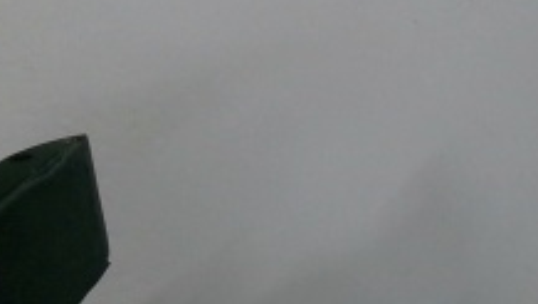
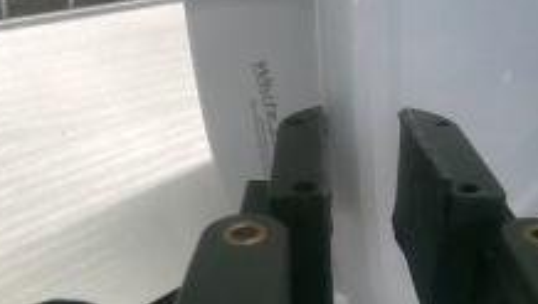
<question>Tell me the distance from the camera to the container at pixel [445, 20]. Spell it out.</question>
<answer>Fifteen centimetres.</answer>
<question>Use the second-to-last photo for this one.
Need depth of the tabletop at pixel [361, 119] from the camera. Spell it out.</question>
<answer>Sixteen centimetres.</answer>
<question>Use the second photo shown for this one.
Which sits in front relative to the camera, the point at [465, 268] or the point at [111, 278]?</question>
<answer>The point at [465, 268].</answer>
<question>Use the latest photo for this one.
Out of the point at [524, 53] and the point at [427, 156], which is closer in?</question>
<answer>The point at [427, 156].</answer>
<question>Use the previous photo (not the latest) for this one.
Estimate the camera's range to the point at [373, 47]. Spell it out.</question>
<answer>Seventeen centimetres.</answer>
